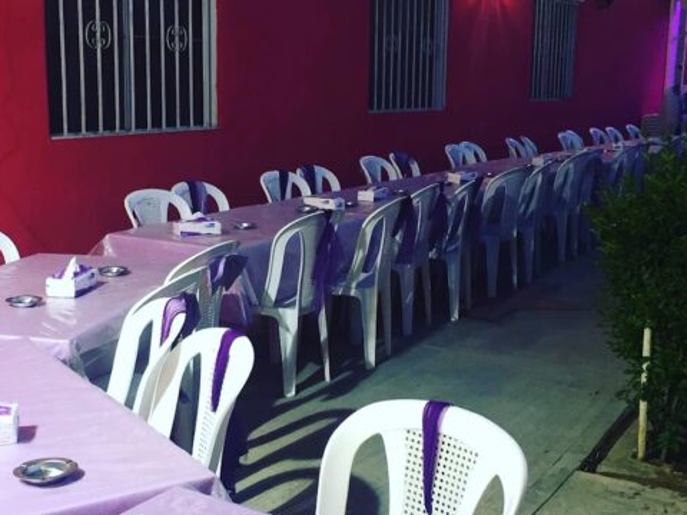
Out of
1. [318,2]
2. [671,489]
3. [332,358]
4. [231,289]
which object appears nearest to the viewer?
[671,489]

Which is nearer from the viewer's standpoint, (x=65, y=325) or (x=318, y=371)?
(x=65, y=325)

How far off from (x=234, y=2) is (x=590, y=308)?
3067mm

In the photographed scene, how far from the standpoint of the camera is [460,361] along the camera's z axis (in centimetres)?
468

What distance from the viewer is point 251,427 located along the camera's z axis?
3.74m

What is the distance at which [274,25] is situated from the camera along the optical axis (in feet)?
22.0

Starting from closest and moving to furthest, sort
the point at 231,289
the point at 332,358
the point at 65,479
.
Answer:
the point at 65,479 → the point at 231,289 → the point at 332,358

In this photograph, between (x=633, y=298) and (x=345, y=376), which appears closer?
(x=633, y=298)

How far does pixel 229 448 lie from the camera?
2.42 meters

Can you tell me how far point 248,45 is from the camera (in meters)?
6.49

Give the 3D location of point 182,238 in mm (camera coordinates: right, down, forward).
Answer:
(-723, -87, 4204)

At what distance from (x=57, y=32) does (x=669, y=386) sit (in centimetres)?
371

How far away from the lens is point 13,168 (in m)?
4.96

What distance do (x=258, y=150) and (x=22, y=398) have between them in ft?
15.7

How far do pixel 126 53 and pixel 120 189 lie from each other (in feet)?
2.68

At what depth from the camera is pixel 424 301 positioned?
18.9ft

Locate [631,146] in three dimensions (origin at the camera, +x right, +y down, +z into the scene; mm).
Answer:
(2623, -1010, 8693)

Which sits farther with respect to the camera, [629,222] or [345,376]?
[345,376]

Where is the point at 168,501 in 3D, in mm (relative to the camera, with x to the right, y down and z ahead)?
(-296, 412, 1581)

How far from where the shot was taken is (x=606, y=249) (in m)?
3.33

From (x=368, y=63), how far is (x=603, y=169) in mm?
2134

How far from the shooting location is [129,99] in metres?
5.69

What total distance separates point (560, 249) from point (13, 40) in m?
4.38
